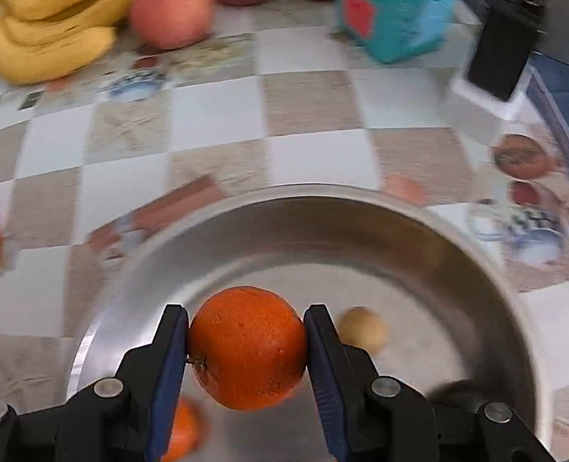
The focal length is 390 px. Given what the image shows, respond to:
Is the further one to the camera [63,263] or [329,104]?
[329,104]

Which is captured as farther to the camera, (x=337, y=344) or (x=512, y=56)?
(x=512, y=56)

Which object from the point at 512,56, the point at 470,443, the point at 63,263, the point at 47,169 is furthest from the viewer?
the point at 47,169

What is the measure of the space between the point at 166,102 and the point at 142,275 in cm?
14.6

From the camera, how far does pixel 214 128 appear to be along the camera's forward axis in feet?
0.826

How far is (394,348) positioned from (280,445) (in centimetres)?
7.6

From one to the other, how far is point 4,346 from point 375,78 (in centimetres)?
32.3

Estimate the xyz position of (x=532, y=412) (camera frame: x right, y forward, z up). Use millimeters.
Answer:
(119, 139, -85)

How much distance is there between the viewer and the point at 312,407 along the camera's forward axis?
0.178 m

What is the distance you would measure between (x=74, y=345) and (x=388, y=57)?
282 mm

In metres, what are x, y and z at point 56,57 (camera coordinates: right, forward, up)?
(-0.197, 0.271, 0.154)

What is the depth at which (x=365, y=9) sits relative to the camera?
243 millimetres

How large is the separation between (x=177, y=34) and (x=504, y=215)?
0.272 metres

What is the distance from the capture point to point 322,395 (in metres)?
0.095

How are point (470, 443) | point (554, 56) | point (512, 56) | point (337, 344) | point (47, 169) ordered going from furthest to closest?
point (554, 56), point (47, 169), point (512, 56), point (337, 344), point (470, 443)

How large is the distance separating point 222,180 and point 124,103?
11.5cm

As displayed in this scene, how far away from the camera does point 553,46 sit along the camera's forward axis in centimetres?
27.4

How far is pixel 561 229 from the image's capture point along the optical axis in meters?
0.208

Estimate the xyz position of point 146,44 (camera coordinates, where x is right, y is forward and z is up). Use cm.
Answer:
(-12.3, 30.5, 17.1)

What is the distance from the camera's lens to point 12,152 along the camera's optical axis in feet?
0.846

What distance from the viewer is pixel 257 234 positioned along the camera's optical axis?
198mm

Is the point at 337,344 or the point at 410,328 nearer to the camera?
the point at 337,344

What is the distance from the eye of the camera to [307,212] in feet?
0.636
